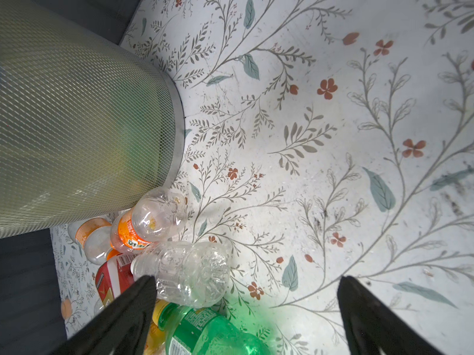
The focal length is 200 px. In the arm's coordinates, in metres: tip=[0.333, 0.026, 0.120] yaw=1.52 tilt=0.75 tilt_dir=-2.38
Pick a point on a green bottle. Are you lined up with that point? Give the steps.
Green bottle: pixel (199, 332)
Going straight down, the gripper lands at: (312, 233)
Gap right in the picture ≈ -0.107 m
Gap up in the picture ≈ -0.103 m
Picture right, in the arm's axes = (cos(yaw), sin(yaw)) = (cos(1.52), sin(1.52)) = (0.051, 0.999)
Picture up, in the arm's axes = (-sin(yaw), cos(yaw)) = (-0.999, 0.051)
Move = gap right * picture right + gap up * picture up = -0.107 * (0.051, 0.999) + (-0.103) * (-0.999, 0.051) = (0.097, -0.112) m
Goal = tip + move = (0.333, 0.026) + (0.097, -0.112) = (0.430, -0.086) m
Length of the move = sqrt(0.097^2 + (-0.112)^2) = 0.148 m
Lined up (within 0.02 m)? 0.148 >= 0.02, so no
